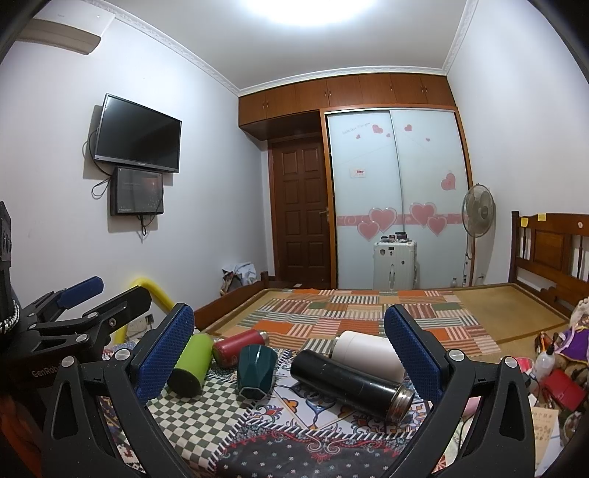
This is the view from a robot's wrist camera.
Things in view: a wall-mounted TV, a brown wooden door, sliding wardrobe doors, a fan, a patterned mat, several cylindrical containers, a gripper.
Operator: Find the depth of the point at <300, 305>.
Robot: Maybe 127 centimeters.
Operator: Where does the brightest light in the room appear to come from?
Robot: The brightest light is on the ceiling, where it looks washed out to white.
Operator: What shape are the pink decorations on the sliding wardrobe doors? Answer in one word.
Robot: Hearts
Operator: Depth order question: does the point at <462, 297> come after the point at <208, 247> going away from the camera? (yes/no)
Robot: no
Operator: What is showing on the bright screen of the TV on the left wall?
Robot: Nothing, the screen is dark.
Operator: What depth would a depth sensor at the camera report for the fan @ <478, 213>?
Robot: About 131 centimeters from the camera.
